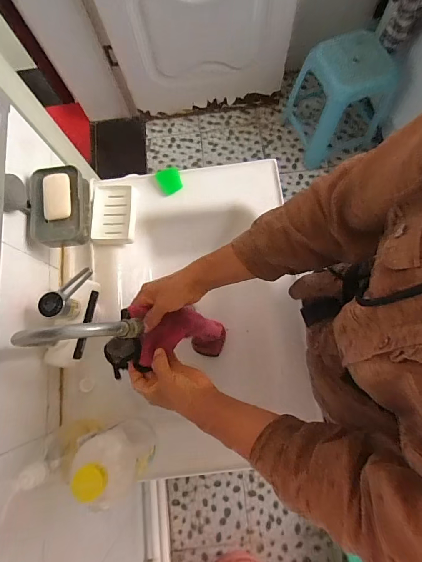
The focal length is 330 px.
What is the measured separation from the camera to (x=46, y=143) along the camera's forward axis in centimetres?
66.3

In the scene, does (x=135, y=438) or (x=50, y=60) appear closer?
(x=135, y=438)

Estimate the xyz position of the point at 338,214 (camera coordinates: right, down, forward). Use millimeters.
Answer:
(158, -84, 401)

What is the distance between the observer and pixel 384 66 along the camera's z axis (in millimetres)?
1157

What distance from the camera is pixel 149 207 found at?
2.306 feet

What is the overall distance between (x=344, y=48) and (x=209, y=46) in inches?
20.64

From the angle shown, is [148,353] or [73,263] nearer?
[148,353]

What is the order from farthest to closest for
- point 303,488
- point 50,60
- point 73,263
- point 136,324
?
point 50,60
point 73,263
point 136,324
point 303,488

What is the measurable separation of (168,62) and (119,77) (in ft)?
0.82

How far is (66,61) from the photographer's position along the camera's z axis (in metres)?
1.42

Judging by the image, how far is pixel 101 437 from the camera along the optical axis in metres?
0.49

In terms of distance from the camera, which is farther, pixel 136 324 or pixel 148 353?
pixel 148 353

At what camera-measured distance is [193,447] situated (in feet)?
1.95

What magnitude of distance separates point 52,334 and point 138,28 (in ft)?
4.41

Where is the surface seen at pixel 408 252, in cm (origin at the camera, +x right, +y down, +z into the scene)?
(16.6, -2.5, 27.3)

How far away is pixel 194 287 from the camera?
0.51 metres

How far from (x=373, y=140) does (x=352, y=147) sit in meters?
0.11

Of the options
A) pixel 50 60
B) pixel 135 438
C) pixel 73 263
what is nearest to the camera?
pixel 135 438

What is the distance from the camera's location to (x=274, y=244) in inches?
17.90

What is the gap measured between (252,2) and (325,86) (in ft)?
1.94

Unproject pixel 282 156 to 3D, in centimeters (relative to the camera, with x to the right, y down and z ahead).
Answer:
(35.4, -61.8, 159.1)

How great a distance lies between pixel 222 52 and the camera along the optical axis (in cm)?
131.2

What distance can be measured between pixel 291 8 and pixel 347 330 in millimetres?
1337
